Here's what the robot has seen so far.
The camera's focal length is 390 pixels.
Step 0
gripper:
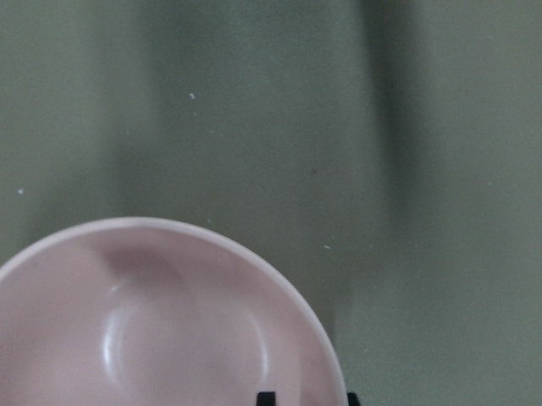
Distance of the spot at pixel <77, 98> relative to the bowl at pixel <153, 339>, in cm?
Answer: 11.5 cm
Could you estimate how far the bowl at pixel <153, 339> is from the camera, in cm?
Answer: 17.7 cm
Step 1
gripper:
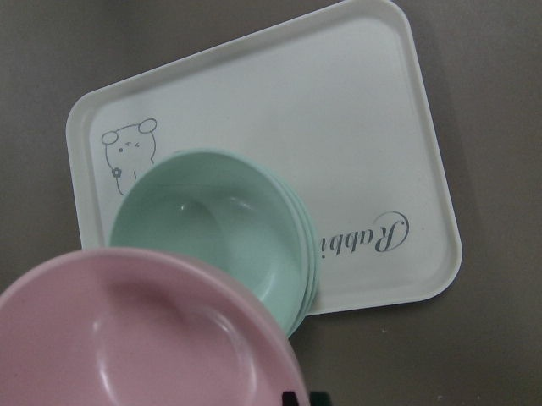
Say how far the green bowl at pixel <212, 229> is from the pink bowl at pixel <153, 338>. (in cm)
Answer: 10.7 cm
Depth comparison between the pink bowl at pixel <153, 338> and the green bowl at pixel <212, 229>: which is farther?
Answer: the green bowl
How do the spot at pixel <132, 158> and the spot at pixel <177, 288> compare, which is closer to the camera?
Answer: the spot at pixel <177, 288>
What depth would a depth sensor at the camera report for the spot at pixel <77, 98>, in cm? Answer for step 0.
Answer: 17.9 cm
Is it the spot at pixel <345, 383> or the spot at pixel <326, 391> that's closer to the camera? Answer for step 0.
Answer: the spot at pixel <326, 391>
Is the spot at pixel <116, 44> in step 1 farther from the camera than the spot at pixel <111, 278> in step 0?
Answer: yep
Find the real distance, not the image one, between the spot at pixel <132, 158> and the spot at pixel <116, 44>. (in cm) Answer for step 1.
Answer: 11.0 cm
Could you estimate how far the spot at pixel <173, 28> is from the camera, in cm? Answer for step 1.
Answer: 34.5 cm
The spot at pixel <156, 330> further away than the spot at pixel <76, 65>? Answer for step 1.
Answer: nope
